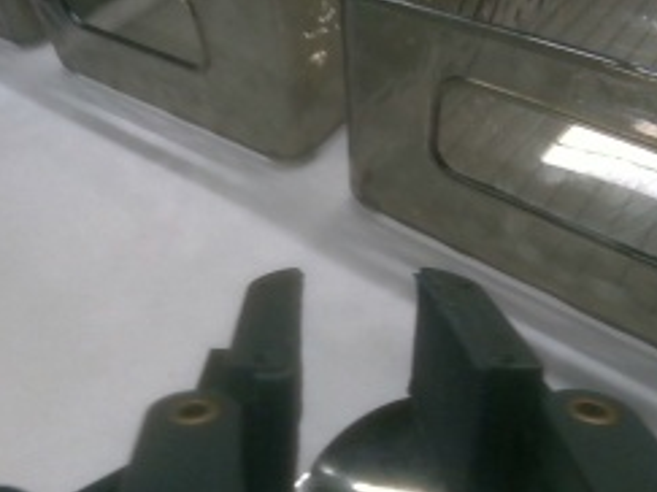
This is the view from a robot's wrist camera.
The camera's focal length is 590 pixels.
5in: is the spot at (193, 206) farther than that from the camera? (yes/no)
Yes
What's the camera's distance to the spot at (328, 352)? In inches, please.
Around 6.7in
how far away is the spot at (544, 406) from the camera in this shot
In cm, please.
Around 7.1cm
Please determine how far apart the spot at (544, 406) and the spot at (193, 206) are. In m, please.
Around 0.167m
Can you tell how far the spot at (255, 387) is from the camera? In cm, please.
Around 7.1cm
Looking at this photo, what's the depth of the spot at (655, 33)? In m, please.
Around 0.264m
